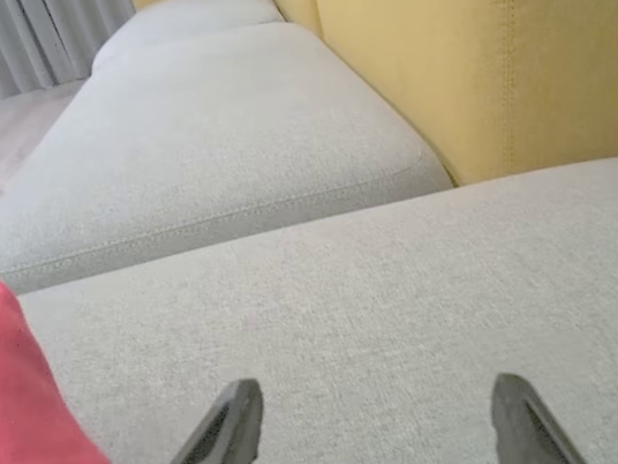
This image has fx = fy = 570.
Prompt: How far from the camera would you say the surface at <520, 266> is, in millimetres?
Response: 339 millimeters

Prompt: The surface at <376, 188> to the surface at <520, 266>, how far, in millimetres?
Response: 308 millimeters

Prompt: I want to know how far the surface at <504, 62> is from the yellow backrest near <551, 27>. [millimetres]
Response: 52 millimeters

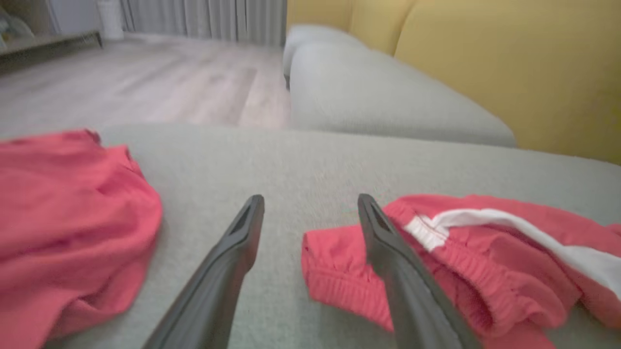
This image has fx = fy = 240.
Prompt: How far from the camera would you say the surface at <111, 316> is, in millimetres?
Response: 129 millimeters

Prompt: The surface at <509, 117> to the surface at <111, 316>, how far, in millimetres?
Response: 934 millimeters

Prompt: I want to know how far the surface at <350, 43> is from the surface at <477, 160>. [millimetres]
Response: 1537 millimeters

